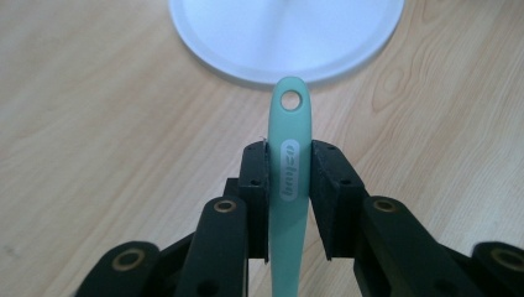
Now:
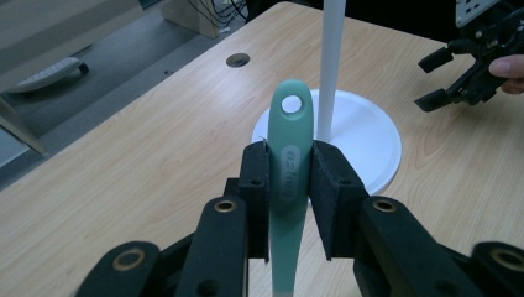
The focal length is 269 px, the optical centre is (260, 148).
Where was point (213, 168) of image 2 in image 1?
[114, 45]
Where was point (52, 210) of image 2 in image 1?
out of view
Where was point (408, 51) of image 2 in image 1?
out of view
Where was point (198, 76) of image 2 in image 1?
out of view
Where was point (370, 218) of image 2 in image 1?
on the gripper
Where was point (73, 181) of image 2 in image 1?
out of view
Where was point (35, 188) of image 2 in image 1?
out of view
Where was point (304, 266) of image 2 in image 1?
hidden
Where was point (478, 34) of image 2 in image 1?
out of view
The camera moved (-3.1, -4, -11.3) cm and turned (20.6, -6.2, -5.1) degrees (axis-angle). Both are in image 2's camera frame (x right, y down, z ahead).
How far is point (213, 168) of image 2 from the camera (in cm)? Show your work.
Same point in image 1: (114, 45)
Lens distortion: small
With the camera's turn undone = (114, 45) rotated by (-20.6, 6.2, 5.1) degrees = (163, 139)
Disparity in x = 163 − 213 = -50 px
Pixels from centre = 163 − 260 = -97 px
Depth = (focal length × move right − pixels from centre × move ahead) ÷ disparity = (269 × (-3.1) − (-97) × (-11.3)) ÷ (-50) = (-833.9 − 1096.1) ÷ (-50) = -1930 ÷ (-50) = 38.6 cm
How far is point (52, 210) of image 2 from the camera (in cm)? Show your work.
Same point in image 1: out of view, so can't triangulate
Depth by eye ≈ 37.0 cm
